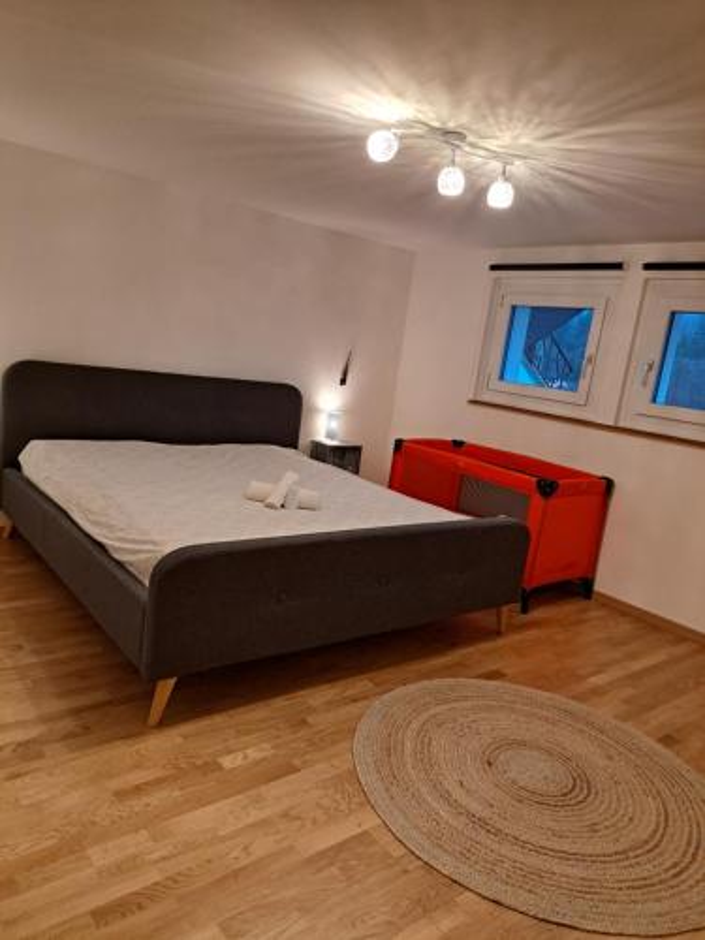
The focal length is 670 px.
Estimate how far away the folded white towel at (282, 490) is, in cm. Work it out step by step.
Edges: (294, 471), (272, 508)
Physical size: about 20.0 cm
Apparent size = sqrt((294 - 272)^2 + (508 - 471)^2) = 43 px
Distance = focal length * physical size / apparent size = 670 * 20.0 / 43 = 311.6 cm
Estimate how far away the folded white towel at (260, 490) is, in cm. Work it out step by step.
Edges: (244, 492), (271, 492)
Physical size: about 12.9 cm
Apparent size = 271 - 244 = 27 px
Distance = focal length * physical size / apparent size = 670 * 12.9 / 27 = 320.1 cm
